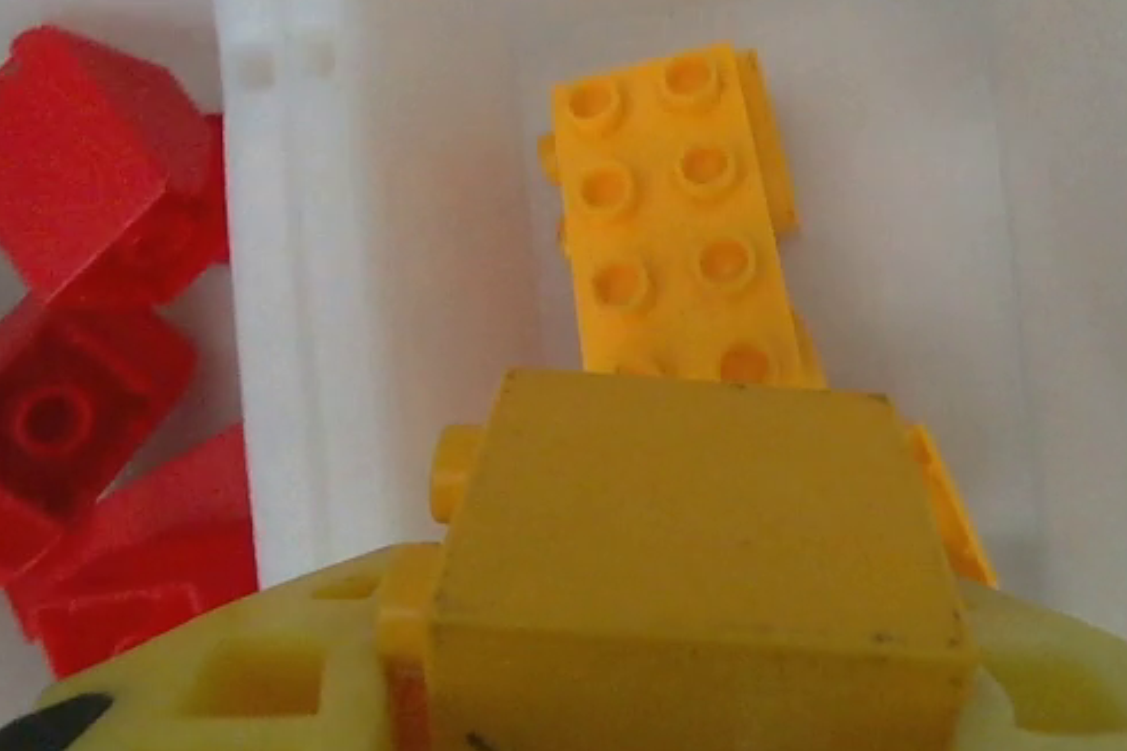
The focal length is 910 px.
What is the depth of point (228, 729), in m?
0.06
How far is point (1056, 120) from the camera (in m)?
0.15
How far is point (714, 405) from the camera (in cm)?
8.1
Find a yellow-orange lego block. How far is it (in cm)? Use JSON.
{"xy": [689, 621], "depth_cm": 5.9}
